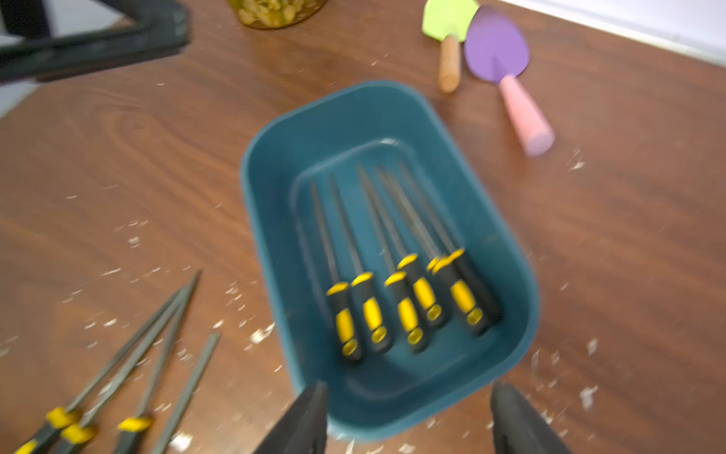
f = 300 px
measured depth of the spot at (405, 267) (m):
0.266
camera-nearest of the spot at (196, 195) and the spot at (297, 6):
spot at (196, 195)
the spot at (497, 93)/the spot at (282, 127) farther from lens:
spot at (497, 93)
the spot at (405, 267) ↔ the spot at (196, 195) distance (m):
0.246
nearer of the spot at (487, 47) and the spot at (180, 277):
spot at (180, 277)
